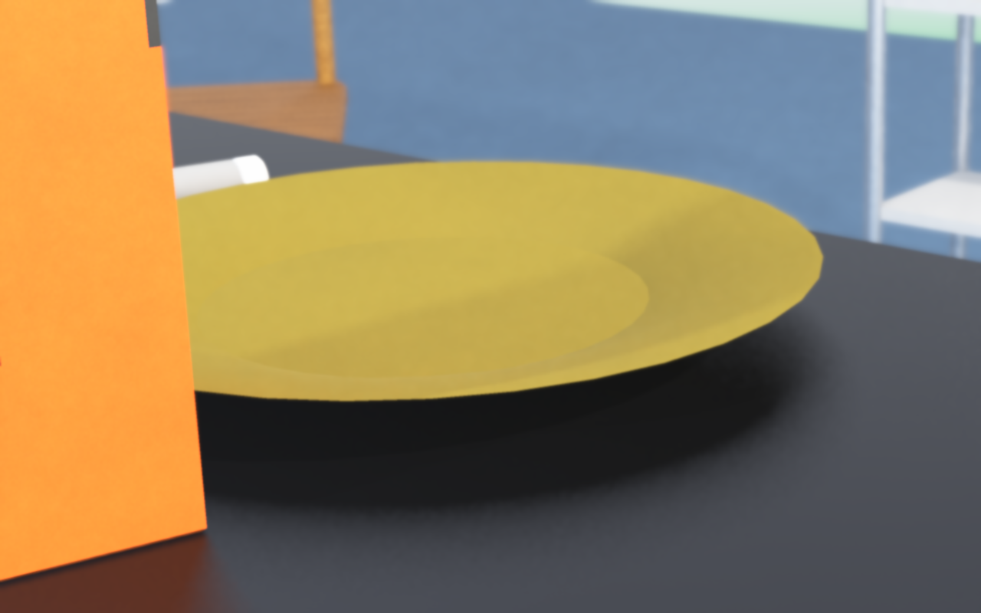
Prompt: is the plate at (x=473, y=277) closer than 100 centimetres to the camera
Response: Yes

Prompt: is the spot at (x=50, y=431) closer than 77 centimetres to the camera
Response: Yes

Prompt: is the spot at (x=177, y=466) closer than 20 centimetres to the camera
Response: No

Prompt: is the spot at (x=579, y=270) closer than 40 centimetres to the camera
Response: No

Prompt: is the spot at (x=546, y=237) closer than 24 centimetres to the camera
Response: No

Prompt: is the spot at (x=804, y=216) closer than 200 centimetres to the camera
Response: No

